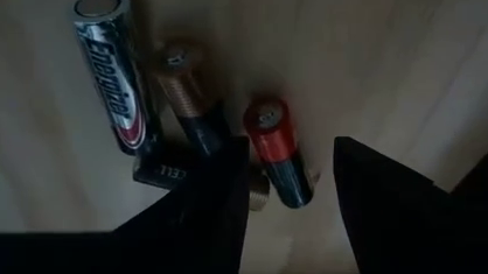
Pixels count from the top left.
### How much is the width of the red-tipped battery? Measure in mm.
12

